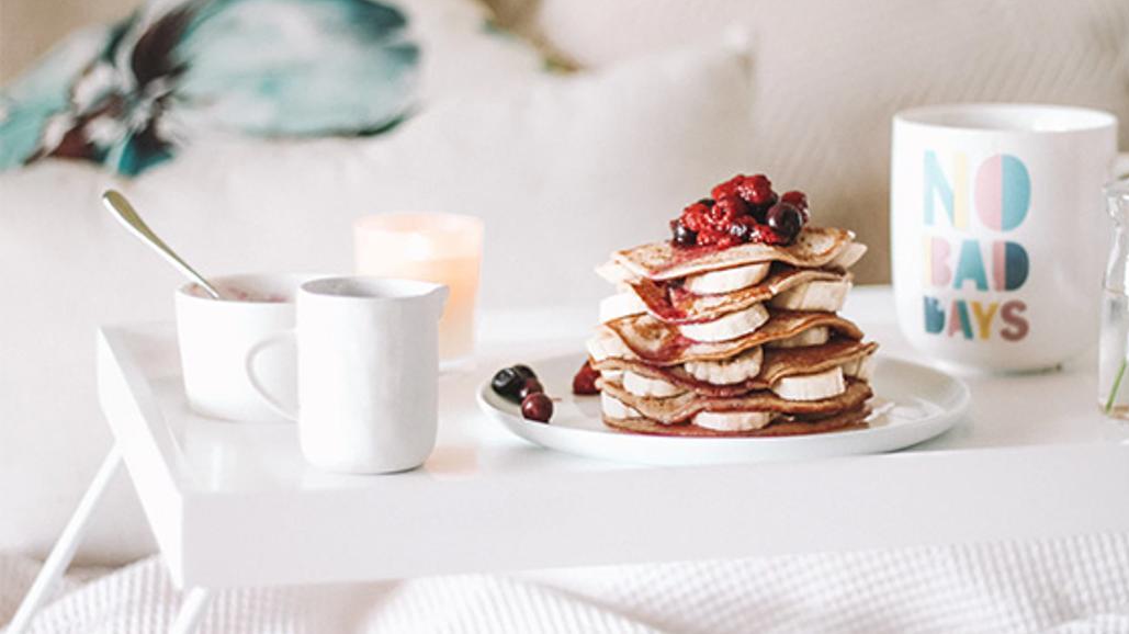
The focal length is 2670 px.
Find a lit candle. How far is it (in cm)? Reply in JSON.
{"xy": [429, 264], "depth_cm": 115.0}
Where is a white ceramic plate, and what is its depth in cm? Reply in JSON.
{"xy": [591, 438], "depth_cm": 98.6}
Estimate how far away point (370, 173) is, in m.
1.359
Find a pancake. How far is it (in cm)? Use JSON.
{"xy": [766, 373], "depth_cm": 99.9}
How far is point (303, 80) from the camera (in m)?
1.475
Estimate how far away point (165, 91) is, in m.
1.440
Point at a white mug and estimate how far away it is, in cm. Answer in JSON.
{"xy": [1002, 228], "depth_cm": 114.2}
